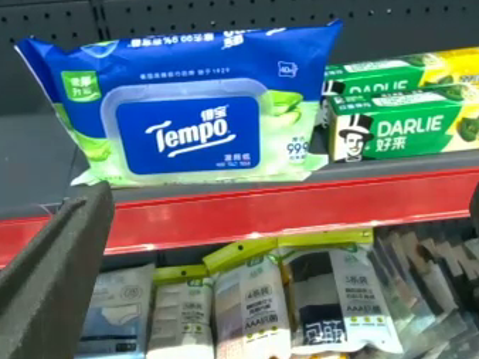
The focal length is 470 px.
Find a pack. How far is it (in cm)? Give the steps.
Pixel: (187, 108)
Opposite edges: (58, 114), (319, 100)
Size in pixels = √((319 − 58)² + (114 − 100)²) = 261 px
Physical size ≈ 19.0 cm
Distance = focal length × physical size ÷ size in pixels = 470 × 19.0 ÷ 261 = 34.2 cm
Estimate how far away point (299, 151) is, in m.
0.372
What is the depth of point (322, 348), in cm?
66.6
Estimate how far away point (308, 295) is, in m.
0.683
